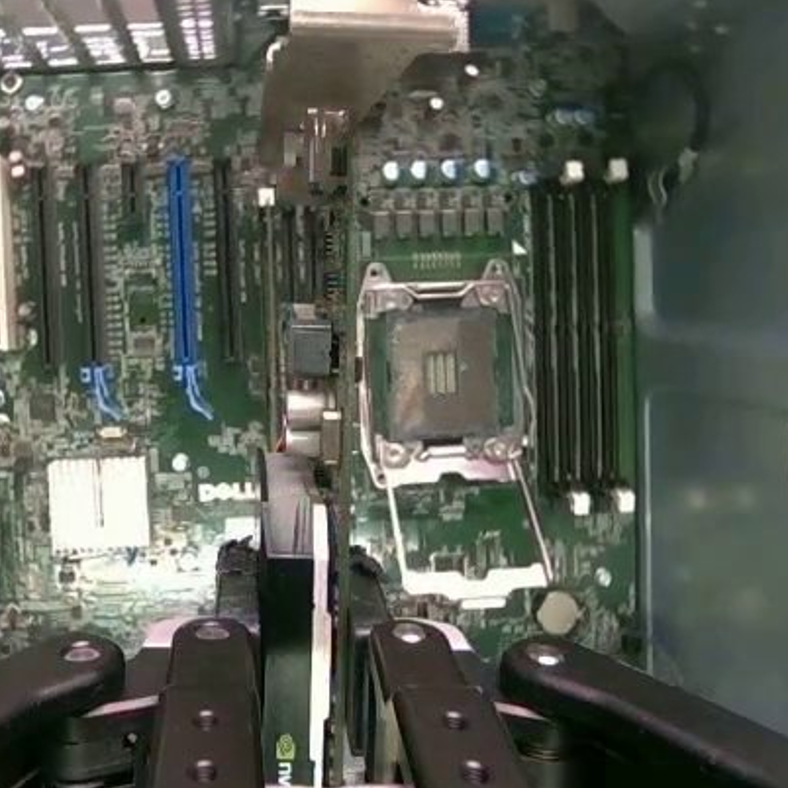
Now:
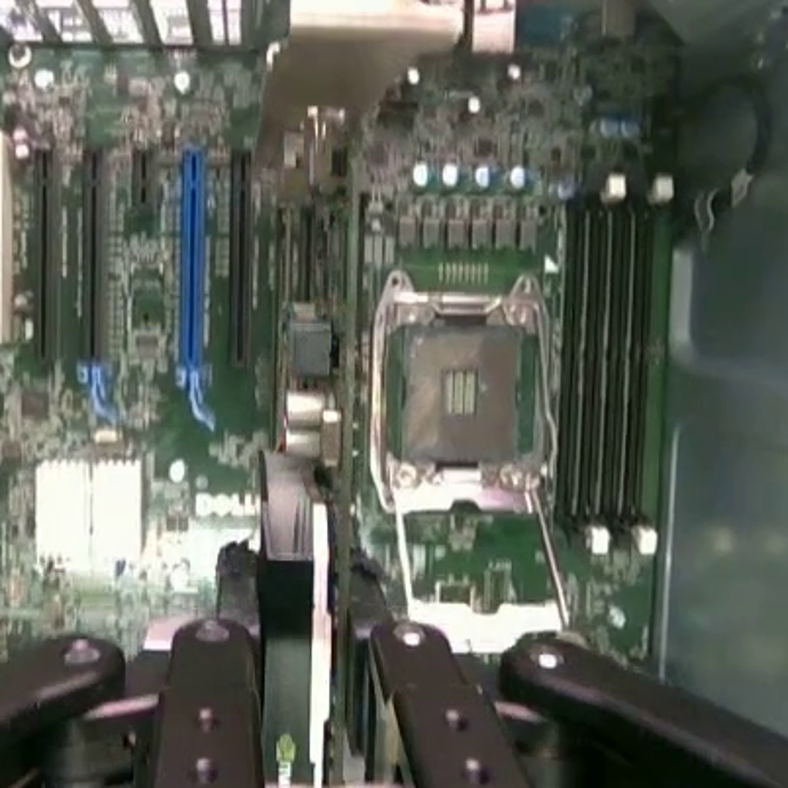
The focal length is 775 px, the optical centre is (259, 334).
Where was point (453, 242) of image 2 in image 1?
[426, 231]
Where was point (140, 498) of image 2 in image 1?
[146, 491]
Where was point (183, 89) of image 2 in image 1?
[164, 104]
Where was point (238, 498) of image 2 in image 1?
[238, 486]
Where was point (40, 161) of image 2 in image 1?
[35, 179]
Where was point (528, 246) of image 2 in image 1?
[496, 231]
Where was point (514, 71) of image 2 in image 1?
[472, 69]
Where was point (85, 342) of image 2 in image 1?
[86, 345]
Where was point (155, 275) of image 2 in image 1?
[149, 279]
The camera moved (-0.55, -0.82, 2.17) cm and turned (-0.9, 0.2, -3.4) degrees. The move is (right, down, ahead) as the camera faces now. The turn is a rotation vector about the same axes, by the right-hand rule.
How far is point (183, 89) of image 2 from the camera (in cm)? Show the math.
Match in image 1: (164, 104)
Lens distortion: small
Corrected for the turn = (164, 104) rotated by (0.9, -0.2, 3.4) degrees = (175, 85)
Disparity in x = 175 - 183 = -8 px, too small to triangulate
Depth ~ 32.4 cm
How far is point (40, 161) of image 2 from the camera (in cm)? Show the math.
Match in image 1: (35, 179)
Lens distortion: small
Corrected for the turn = (35, 179) rotated by (0.9, -0.2, 3.4) degrees = (41, 153)
Disparity in y = 153 - 161 = -8 px, too small to triangulate
Depth ~ 32.1 cm
